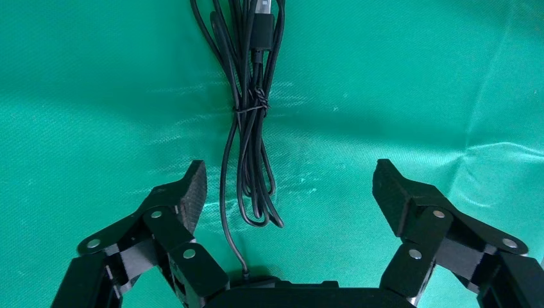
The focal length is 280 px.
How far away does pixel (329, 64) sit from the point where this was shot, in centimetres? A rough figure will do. It's about 18 centimetres away.
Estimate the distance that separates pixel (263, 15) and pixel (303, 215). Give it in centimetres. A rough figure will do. ~13 centimetres
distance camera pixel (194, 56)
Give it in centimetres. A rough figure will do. Looks like 15 centimetres.
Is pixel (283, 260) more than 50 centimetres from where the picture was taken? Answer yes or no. No.
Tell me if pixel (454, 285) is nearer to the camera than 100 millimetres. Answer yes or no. No.
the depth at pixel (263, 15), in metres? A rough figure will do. About 0.14 metres.
